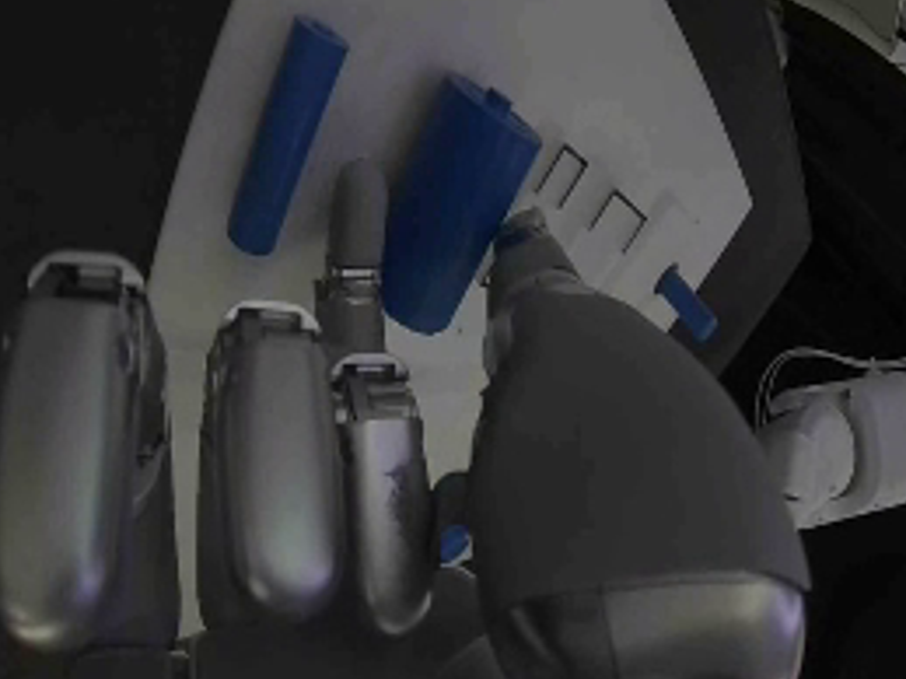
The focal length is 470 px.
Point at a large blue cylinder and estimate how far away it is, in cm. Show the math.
Location: (473, 159)
Opposite edges: (400, 184), (494, 231)
Span in pixels = √((494 − 400)² + (231 − 184)²) = 105 px
Real span ≈ 2.9 cm
Depth = focal length × real span / span in pixels = 470 × 2.9 / 105 = 13.0 cm
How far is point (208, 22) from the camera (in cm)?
9.7
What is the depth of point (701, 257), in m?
0.316
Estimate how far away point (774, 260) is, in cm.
46.8
